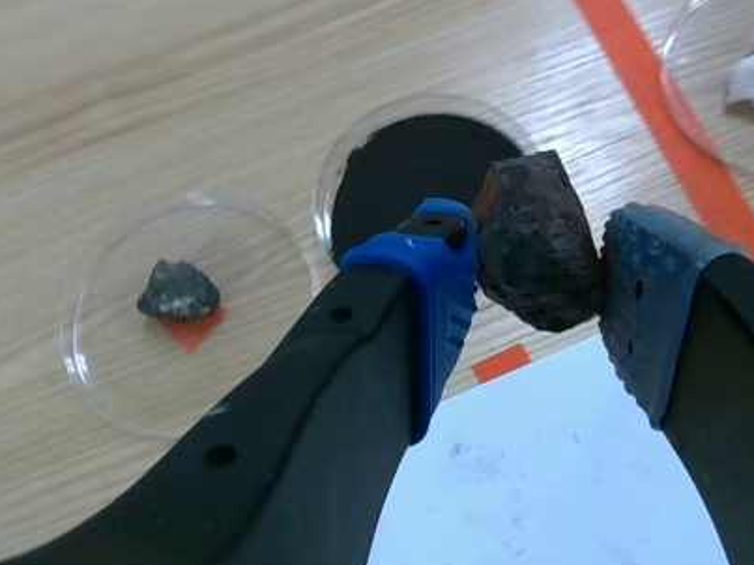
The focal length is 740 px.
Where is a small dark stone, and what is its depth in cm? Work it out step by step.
Pixel: (178, 294)
Edges: (147, 289), (220, 294)
Apparent size = sqrt((220 - 147)^2 + (294 - 289)^2) = 73 px
True size ≈ 2.5 cm
Distance from the camera = focal length * true size / apparent size = 740 * 2.5 / 73 = 25.3 cm
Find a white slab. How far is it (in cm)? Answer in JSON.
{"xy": [549, 547], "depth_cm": 24.1}
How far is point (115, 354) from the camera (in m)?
0.270
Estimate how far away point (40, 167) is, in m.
0.300
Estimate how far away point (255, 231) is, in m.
0.286
